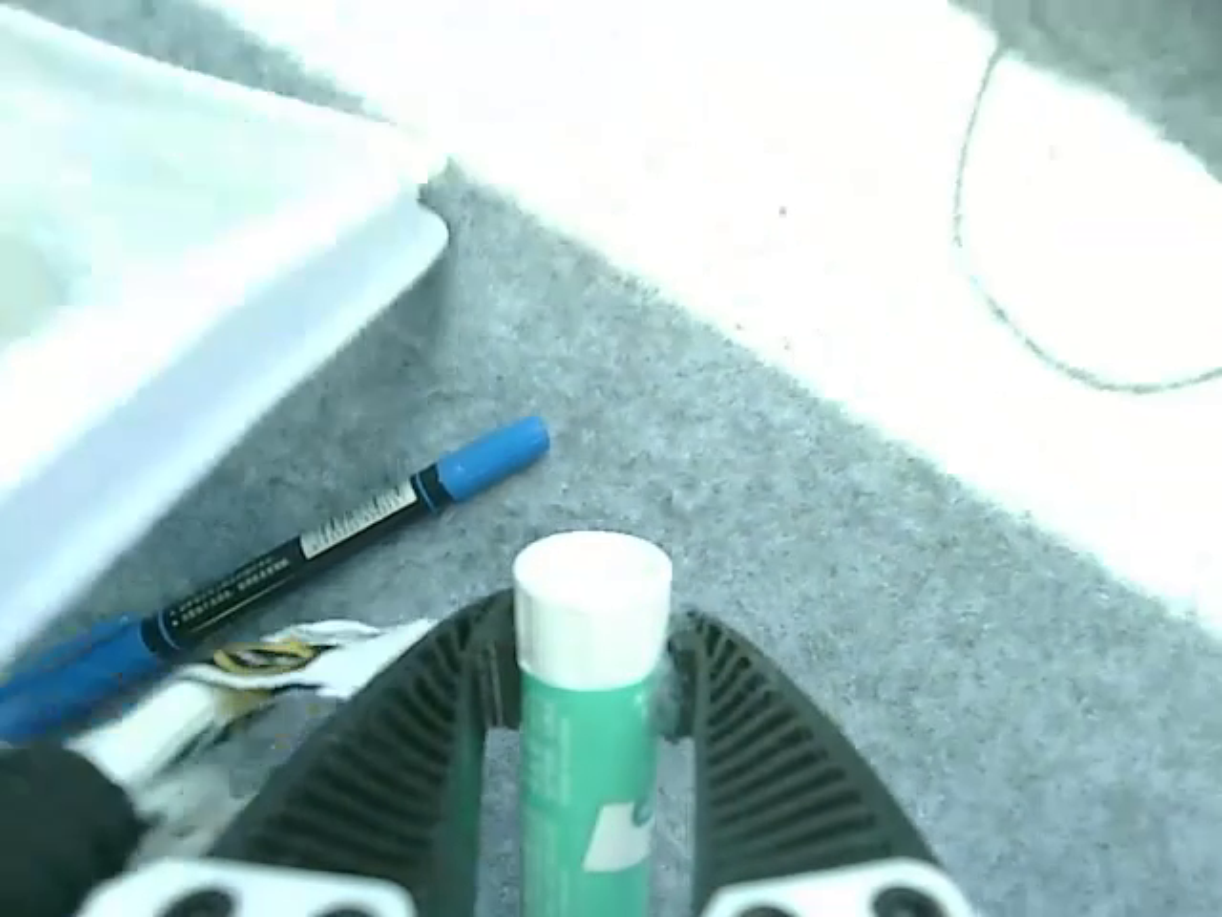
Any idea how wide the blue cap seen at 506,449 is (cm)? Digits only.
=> 1.1
